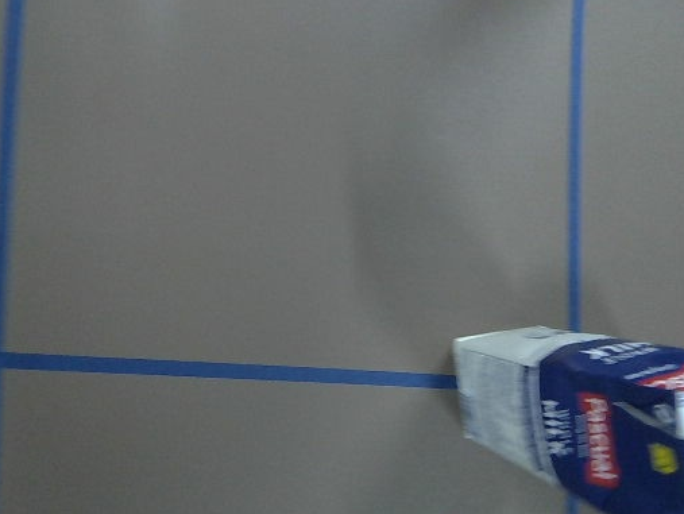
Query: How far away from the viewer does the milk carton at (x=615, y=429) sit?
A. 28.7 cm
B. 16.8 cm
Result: A
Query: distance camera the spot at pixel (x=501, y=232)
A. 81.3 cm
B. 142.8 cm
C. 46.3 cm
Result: C
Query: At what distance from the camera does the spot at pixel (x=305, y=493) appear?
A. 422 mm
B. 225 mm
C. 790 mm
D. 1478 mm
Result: A
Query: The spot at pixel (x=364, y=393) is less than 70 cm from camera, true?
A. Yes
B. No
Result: A
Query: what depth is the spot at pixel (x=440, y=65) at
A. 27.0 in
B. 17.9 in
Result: B
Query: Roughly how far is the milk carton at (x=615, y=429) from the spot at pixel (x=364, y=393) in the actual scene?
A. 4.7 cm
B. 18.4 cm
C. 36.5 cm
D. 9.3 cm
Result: B
